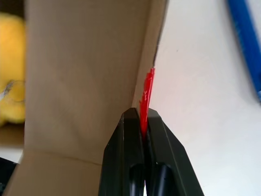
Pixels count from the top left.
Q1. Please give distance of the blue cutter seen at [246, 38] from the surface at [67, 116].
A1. 197 millimetres.

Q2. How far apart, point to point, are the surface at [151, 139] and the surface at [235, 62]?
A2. 166 millimetres.

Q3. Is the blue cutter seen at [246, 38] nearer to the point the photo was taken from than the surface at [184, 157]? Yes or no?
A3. No.

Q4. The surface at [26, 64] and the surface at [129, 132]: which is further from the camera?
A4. The surface at [26, 64].

